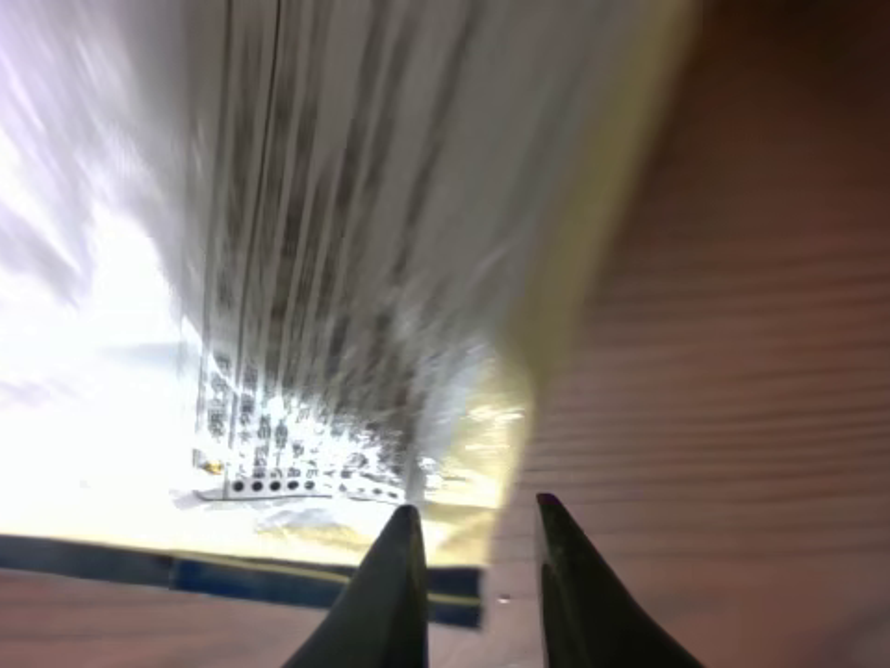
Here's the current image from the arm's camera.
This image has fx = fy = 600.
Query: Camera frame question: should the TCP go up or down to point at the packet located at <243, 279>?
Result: up
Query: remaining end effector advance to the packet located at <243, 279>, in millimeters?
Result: 29
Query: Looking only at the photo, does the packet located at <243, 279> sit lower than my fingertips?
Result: no
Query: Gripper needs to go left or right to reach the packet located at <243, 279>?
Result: left
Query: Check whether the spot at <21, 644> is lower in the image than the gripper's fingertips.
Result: yes
